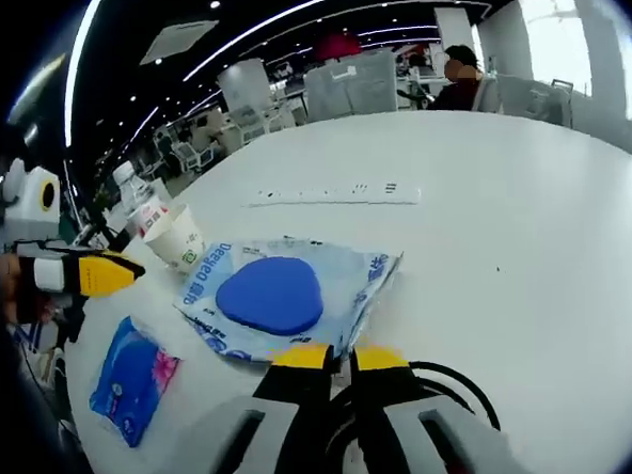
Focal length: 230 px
Which is nearer in depth, point [346, 372] or the paper cup at pixel [178, 238]?
A: point [346, 372]
B: the paper cup at pixel [178, 238]

A

How far is the recessed power strip at pixel [338, 195] away from the paper cup at pixel [178, 238]?
A: 521 millimeters
B: 341 millimeters
C: 798 millimeters
D: 223 millimeters

D

How far back from the lens is the recessed power strip at pixel [338, 195]?
A: 324 millimeters
B: 177 millimeters

A

distance from camera to point [338, 163]?
A: 740 millimeters
B: 423 millimeters

B

So is point [321, 298] further from the camera than 430 millimeters, would you say?
A: Yes
B: No

B

what's the real distance point [346, 372] to point [321, 298]
A: 14 millimeters
B: 67 millimeters
C: 143 millimeters
D: 31 millimeters

B

